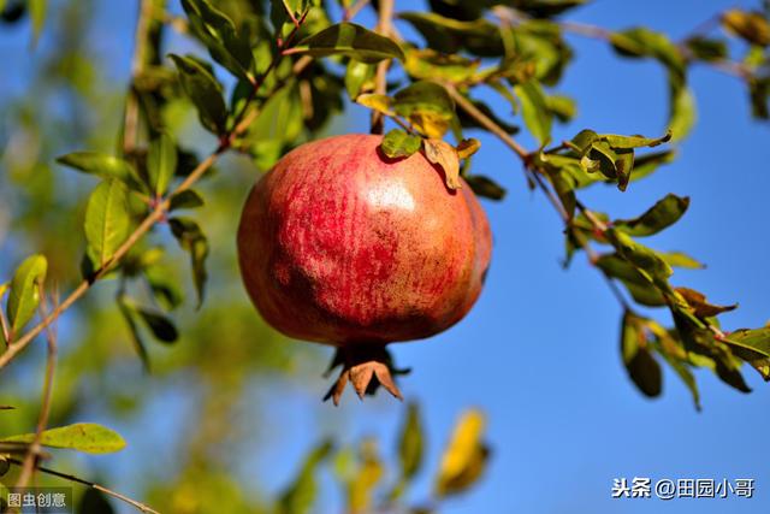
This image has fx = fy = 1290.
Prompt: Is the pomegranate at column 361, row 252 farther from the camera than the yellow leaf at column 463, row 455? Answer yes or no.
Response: no

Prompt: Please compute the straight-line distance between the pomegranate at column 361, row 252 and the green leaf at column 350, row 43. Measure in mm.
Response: Estimated: 80 mm.

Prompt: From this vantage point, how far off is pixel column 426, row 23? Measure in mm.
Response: Pixel column 426, row 23 sits about 568 mm away.

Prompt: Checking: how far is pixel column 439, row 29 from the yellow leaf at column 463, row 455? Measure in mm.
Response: 202 mm or so.

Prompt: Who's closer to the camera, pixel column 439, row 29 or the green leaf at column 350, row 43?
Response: That's the green leaf at column 350, row 43.

